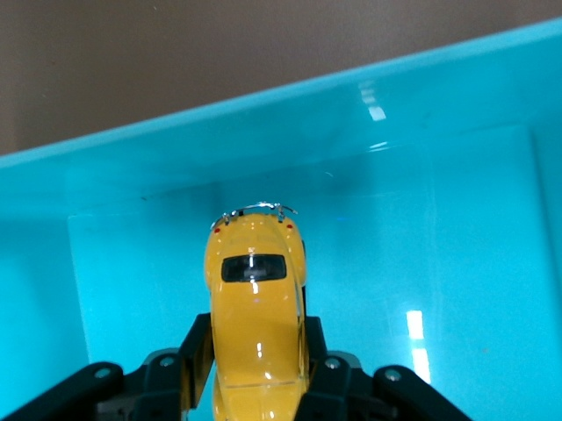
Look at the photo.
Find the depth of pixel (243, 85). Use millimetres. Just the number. 211
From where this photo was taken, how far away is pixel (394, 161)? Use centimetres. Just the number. 19.5
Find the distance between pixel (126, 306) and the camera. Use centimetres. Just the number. 23.1
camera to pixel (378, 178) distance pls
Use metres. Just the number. 0.197
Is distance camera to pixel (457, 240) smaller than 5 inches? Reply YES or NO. NO.
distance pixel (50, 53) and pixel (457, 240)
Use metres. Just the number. 0.296
